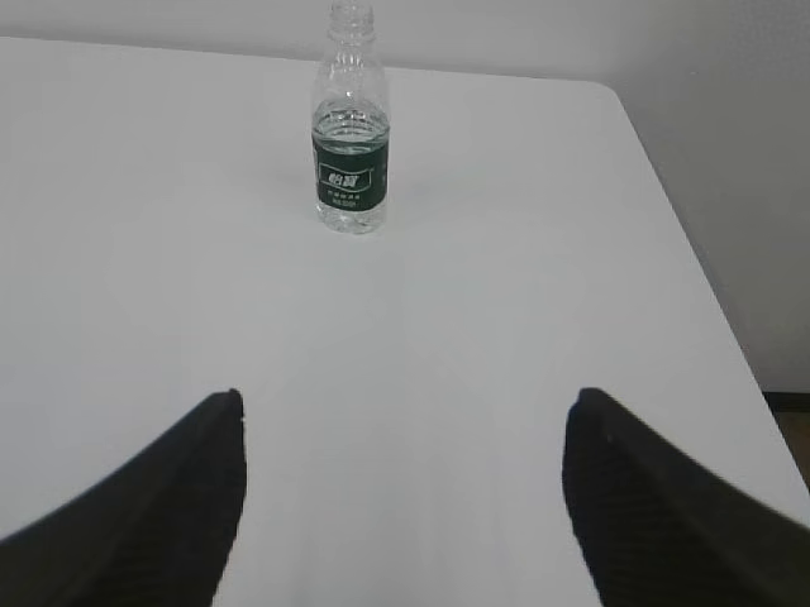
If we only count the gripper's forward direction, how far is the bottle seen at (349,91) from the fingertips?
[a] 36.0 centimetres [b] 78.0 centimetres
a
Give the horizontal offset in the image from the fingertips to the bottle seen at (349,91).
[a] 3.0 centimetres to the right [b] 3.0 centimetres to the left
b
